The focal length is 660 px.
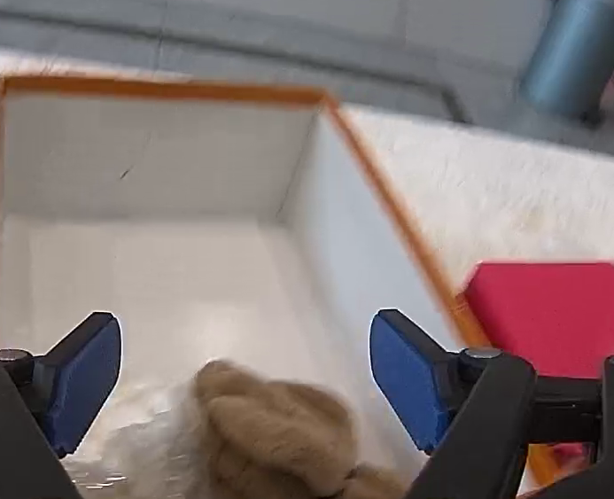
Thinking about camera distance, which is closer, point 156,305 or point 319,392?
point 319,392

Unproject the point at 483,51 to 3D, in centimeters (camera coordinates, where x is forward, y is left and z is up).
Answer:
(185.5, -53.3, 57.3)

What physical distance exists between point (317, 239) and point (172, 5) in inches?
54.95

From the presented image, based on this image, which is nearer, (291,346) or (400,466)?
(400,466)

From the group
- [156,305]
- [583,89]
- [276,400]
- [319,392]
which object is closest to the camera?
[276,400]

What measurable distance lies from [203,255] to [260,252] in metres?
0.042

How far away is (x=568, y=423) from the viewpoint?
90mm

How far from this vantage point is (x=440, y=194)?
1.925 ft

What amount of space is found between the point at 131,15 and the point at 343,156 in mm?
1340

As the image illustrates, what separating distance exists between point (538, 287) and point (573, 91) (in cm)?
162.1

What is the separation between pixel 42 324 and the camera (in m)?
0.360

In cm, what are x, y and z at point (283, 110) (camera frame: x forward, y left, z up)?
(42.1, 1.5, 9.0)

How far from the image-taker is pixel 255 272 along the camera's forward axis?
1.461 ft

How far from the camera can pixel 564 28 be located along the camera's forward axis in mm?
1687

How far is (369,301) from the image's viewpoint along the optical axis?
37.9 cm

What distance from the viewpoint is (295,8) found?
5.604 feet

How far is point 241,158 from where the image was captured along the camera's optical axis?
0.438 meters

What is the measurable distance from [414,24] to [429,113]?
366 millimetres

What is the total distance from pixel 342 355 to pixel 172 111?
18.5 centimetres

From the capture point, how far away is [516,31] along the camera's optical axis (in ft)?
5.984

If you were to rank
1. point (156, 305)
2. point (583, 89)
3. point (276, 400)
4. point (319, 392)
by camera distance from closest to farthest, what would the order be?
1. point (276, 400)
2. point (319, 392)
3. point (156, 305)
4. point (583, 89)

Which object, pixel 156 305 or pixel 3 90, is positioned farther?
pixel 156 305

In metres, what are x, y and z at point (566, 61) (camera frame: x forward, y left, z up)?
(1.713, -0.744, 0.508)
